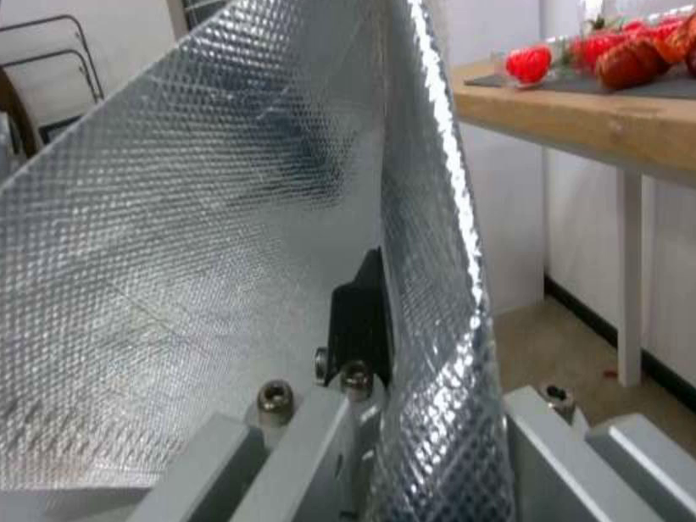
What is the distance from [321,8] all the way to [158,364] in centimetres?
11.7

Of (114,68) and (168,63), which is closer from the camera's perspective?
(168,63)

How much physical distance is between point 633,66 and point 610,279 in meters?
1.10

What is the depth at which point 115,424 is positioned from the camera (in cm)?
15.2

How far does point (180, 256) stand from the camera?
156mm

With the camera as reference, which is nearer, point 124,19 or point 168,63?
point 168,63

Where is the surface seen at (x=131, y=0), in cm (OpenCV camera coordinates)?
(-128.8, -116.8, 243.8)

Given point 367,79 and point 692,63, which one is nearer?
point 367,79

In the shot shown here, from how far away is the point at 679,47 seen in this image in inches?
11.30

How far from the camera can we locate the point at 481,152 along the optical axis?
4.480 feet

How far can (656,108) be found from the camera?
0.25 meters

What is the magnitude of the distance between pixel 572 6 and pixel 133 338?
1362 millimetres

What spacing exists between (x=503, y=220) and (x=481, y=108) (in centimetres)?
106.8

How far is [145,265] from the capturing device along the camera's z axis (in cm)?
15.1

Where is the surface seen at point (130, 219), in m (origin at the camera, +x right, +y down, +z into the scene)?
(-0.076, -0.011, 0.145)

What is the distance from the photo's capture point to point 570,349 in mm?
1271

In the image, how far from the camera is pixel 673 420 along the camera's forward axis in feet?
3.25

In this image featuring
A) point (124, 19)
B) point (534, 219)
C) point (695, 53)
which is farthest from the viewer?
point (124, 19)

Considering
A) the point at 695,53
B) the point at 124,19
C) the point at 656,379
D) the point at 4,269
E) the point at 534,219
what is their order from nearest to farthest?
the point at 4,269 < the point at 695,53 < the point at 656,379 < the point at 534,219 < the point at 124,19

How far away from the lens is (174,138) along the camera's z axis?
143 millimetres

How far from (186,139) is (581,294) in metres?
1.49

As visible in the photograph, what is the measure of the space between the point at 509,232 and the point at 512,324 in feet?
0.81

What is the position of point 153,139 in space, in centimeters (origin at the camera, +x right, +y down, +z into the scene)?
(-6.7, -3.1, 14.1)
